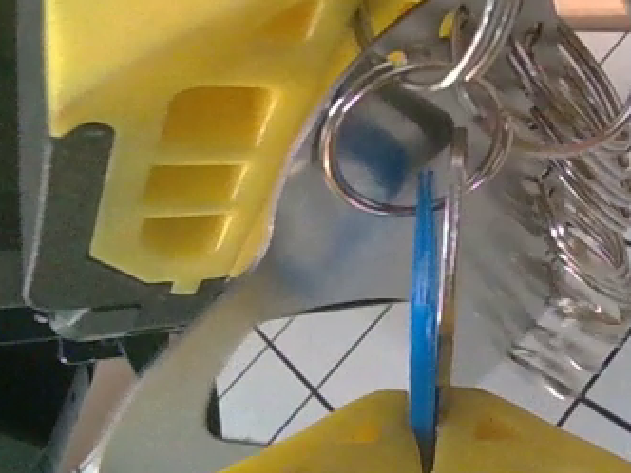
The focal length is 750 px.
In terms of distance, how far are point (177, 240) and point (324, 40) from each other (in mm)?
35

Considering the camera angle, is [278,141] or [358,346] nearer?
[278,141]

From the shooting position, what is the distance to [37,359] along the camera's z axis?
0.225m

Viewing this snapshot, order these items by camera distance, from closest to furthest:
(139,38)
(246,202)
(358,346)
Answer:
(139,38)
(246,202)
(358,346)

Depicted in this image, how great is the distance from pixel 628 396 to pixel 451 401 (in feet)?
1.115

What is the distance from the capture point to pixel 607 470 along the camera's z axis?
0.069m

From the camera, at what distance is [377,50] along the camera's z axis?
0.247 ft

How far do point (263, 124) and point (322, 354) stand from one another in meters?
0.531

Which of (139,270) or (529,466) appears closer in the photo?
(529,466)

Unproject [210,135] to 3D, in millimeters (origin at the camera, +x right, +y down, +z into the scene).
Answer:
(-11, -11, 80)

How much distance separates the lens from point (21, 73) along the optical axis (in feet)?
0.285

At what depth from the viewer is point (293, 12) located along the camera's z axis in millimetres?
68

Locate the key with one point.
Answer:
(422,268)

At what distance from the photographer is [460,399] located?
87 millimetres

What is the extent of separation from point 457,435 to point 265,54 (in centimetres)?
4.3

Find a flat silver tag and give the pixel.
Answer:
[251, 333]

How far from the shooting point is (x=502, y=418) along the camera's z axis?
82mm

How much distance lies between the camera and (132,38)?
0.068 meters

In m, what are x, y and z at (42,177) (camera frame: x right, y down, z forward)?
(-0.027, -0.006, 0.079)
